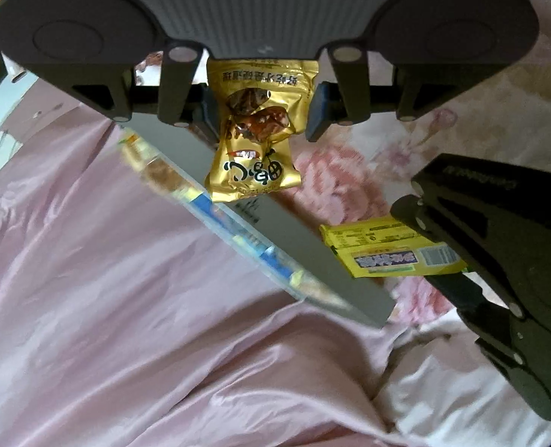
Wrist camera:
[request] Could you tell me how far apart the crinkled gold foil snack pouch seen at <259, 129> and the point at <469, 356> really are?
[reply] 35.7 cm.
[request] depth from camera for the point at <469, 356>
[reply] 25.9 cm.
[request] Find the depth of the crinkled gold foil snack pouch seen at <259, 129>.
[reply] 12.7 cm.
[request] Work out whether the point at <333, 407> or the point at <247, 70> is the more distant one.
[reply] The point at <333, 407>.
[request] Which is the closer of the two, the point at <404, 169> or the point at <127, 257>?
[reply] The point at <404, 169>.
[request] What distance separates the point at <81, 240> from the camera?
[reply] 51.2 cm.
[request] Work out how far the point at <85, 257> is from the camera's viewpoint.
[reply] 49.8 cm.
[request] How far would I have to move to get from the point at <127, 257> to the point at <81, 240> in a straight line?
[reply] 13.1 cm.
